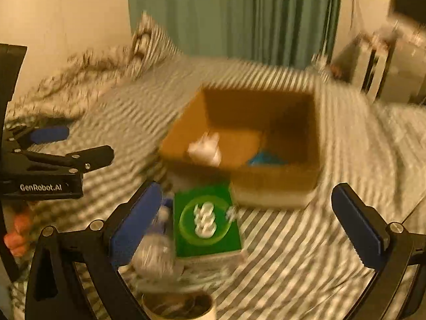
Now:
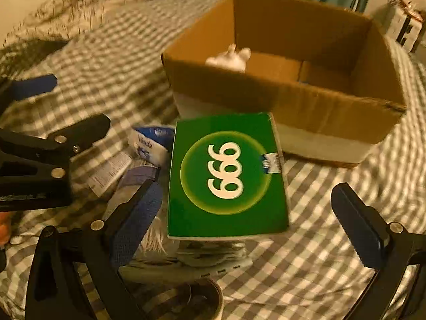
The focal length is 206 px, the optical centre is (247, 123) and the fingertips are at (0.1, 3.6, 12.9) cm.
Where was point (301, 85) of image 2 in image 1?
[243, 168]
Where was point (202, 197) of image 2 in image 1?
[193, 237]
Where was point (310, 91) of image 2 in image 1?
[249, 172]
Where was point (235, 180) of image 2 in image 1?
[211, 225]
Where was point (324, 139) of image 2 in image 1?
[271, 195]
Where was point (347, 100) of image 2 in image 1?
[274, 173]
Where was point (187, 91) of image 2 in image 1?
[176, 171]
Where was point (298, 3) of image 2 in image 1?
[252, 92]
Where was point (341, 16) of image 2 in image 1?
[285, 95]
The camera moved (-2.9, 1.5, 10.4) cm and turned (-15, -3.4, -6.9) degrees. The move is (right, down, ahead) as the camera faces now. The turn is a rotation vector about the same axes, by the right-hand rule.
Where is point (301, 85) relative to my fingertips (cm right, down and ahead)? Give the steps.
In image 1: (243, 168)
Lens distortion: small
With the camera's turn undone = (243, 168) rotated by (15, 3.4, 6.9) degrees = (253, 113)
Parallax in x = 253 − 301 = -48 px
Pixels from centre = 253 − 247 = 6 px
Depth = (focal length × move right − pixels from centre × move ahead) ÷ parallax = (206 × (-2.9) − 6 × 10.4) ÷ (-48) = (-597.4 − 62.4) ÷ (-48) = -659.8 ÷ (-48) = 13.7 cm
Right of the camera = (x − centre x) × depth ÷ focal length = (301 − 247) × 13.7 ÷ 206 = 3.6 cm
Down from the camera = (y − centre y) × depth ÷ focal length = (85 − 123) × 13.7 ÷ 206 = -2.5 cm
Offset = (right, down, depth) − fingertips = (3.6, -2.5, 13.7) − (0.1, 3.6, 12.9) = (3.5, -6.1, 0.8) cm
Between the fingers? no
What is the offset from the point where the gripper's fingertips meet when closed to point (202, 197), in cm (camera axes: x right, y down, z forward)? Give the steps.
In image 1: (193, 237)
Lens distortion: too large to triangulate
Estimated depth ≈ 11.9 cm
Right of the camera ≈ -2.8 cm
Down from the camera ≈ 4.6 cm
Offset = (right, down, depth) − fingertips = (-2.8, 4.6, 11.9) − (0.1, 3.6, 12.9) = (-2.9, 1.0, -1.0) cm
Between the fingers? maybe
